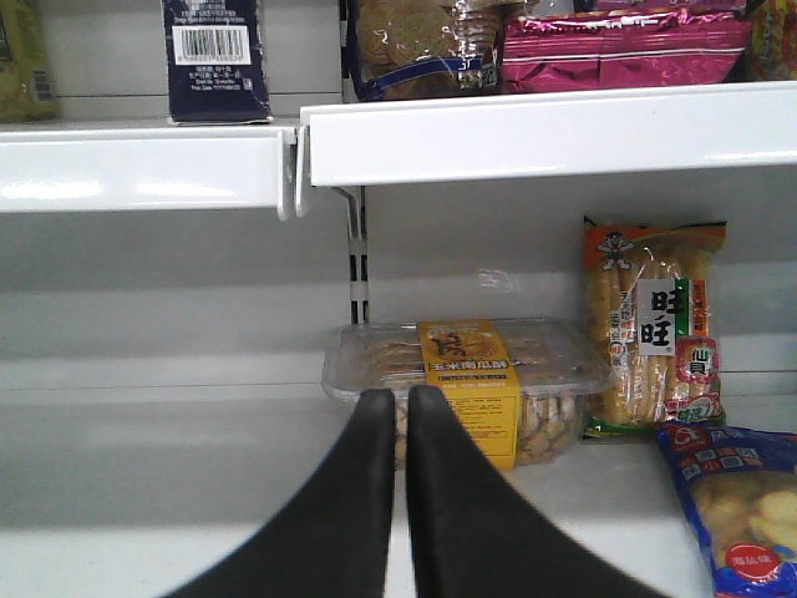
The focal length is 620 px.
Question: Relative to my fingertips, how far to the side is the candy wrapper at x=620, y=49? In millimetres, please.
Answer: Roughly 116 mm right.

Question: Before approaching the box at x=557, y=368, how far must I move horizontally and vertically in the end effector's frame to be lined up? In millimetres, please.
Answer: The gripper should go 135 mm right and 180 mm down.

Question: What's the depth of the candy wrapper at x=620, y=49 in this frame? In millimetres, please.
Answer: Depth: 318 mm.

